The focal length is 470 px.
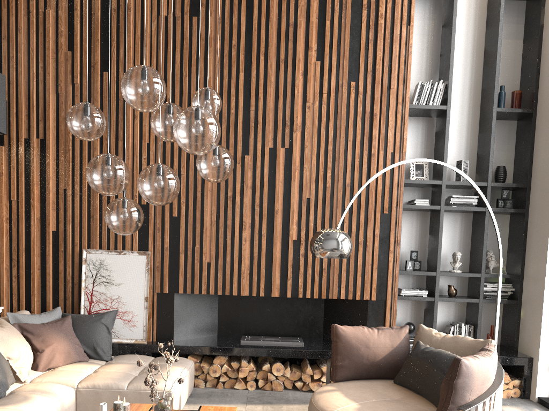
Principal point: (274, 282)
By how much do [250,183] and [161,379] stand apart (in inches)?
89.6

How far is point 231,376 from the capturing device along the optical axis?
16.7 ft

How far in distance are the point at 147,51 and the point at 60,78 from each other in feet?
3.14

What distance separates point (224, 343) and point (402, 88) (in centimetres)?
336

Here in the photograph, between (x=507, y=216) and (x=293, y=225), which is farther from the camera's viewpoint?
(x=507, y=216)

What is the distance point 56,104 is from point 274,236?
2.72m

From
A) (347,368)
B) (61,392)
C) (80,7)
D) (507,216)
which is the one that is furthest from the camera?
(507,216)

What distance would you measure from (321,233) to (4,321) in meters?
2.93

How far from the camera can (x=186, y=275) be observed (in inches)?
203

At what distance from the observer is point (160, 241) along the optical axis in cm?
510

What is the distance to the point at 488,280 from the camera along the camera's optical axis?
5.66 metres

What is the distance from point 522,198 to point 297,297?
2.81 meters

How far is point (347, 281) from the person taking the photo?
5165 millimetres

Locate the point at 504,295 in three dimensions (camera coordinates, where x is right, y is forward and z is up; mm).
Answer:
(2654, 5422, -161)

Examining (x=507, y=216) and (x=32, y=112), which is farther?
(x=507, y=216)

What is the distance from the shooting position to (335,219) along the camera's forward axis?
510 centimetres

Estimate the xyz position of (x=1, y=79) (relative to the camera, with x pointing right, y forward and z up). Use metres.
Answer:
(-2.84, 4.88, 2.11)

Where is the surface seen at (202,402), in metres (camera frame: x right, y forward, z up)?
(-0.70, 4.62, -1.19)

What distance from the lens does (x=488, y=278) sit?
566cm

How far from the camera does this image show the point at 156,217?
16.7 ft

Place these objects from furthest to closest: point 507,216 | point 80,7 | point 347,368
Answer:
1. point 507,216
2. point 80,7
3. point 347,368

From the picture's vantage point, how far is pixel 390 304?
5.19 m

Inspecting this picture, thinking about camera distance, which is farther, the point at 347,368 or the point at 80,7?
the point at 80,7
